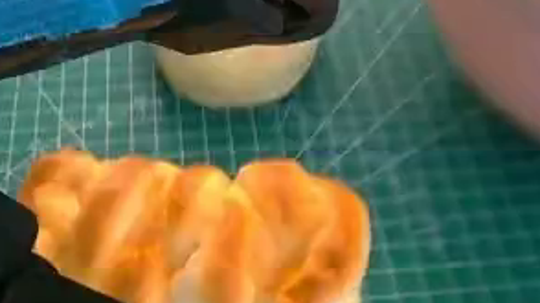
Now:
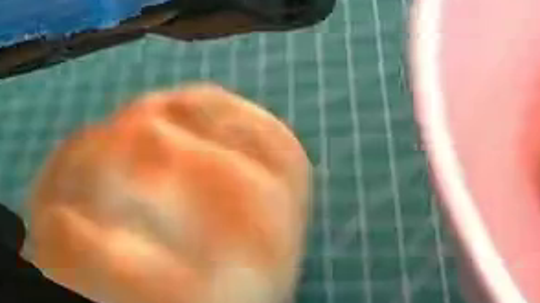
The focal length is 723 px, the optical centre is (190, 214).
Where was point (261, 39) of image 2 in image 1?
out of view
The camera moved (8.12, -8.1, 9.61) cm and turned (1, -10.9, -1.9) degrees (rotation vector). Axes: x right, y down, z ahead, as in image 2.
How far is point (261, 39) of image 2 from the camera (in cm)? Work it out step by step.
Same point in image 1: out of view, so can't triangulate
Depth ≈ 25.5 cm
